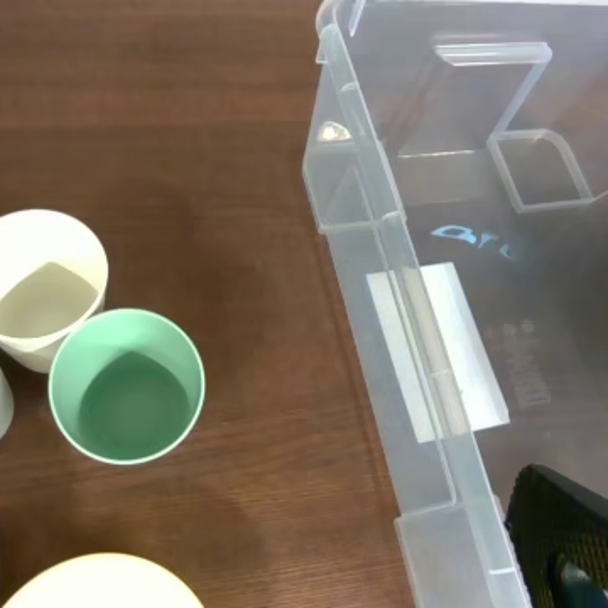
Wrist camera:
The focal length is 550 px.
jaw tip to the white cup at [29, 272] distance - 11.2 in
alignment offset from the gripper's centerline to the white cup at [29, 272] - left by 5.5 in, down by 2.3 in
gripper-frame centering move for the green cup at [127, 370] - left by 3.1 in, down by 4.6 in
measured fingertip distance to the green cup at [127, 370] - 10.3 in
